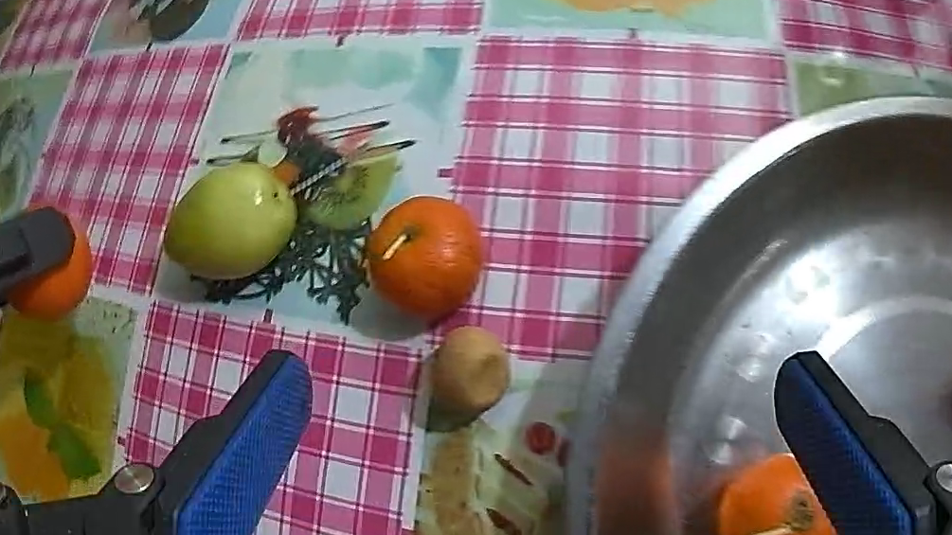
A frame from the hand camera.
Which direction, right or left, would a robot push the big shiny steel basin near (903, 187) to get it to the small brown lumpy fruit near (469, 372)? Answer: Left
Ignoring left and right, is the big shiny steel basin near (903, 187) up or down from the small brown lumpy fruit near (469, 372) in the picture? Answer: Up
